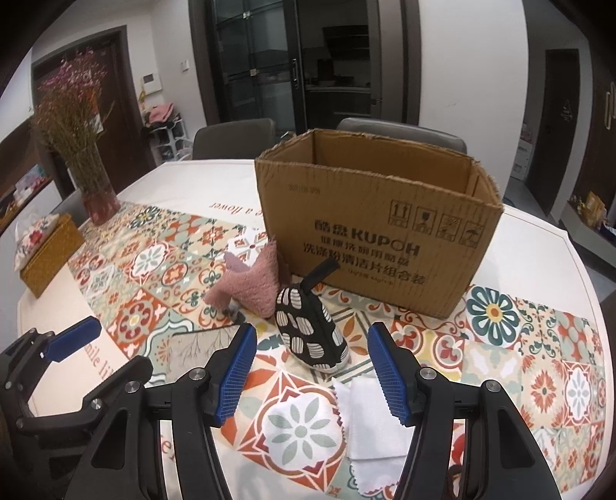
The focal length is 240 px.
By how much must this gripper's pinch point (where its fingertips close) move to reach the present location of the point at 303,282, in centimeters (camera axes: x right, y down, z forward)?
(-0.8, -2.3, 5.9)

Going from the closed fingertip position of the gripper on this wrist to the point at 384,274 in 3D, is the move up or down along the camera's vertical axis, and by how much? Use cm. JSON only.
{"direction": "up", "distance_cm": 2.7}

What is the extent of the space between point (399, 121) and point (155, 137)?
1972 mm

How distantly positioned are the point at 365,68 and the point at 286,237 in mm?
3555

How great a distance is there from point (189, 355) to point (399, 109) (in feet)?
4.910

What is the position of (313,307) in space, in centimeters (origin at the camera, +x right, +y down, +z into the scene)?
(0.1, 3.4, 18.8)

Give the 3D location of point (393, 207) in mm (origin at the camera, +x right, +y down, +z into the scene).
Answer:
(65, -46, 177)

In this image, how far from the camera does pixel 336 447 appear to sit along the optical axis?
0.534 feet

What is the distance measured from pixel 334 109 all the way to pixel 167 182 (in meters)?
2.974

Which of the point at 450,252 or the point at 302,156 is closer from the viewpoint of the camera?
the point at 450,252

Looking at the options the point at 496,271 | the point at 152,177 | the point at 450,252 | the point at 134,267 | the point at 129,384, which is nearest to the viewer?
the point at 129,384

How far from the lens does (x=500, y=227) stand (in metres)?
0.360

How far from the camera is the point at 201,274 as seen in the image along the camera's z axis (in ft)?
1.065

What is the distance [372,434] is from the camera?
6.25 inches

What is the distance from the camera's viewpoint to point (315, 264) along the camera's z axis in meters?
0.270

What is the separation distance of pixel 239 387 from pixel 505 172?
1504mm

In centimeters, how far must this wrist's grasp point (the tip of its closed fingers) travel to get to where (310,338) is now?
7.0

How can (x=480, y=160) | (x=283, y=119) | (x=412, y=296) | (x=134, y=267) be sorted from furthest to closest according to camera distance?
(x=283, y=119) → (x=480, y=160) → (x=134, y=267) → (x=412, y=296)

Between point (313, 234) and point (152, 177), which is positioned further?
point (152, 177)

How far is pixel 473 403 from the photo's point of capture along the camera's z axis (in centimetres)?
6.0

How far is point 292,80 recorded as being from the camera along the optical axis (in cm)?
116.8

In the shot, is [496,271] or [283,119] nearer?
[496,271]

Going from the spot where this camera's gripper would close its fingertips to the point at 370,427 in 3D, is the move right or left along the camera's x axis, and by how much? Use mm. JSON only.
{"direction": "right", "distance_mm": 49}

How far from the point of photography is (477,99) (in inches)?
29.43

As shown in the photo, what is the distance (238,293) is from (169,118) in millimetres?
2107

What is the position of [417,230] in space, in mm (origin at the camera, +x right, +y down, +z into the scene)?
(86, -29, 180)

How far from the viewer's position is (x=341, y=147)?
300 mm
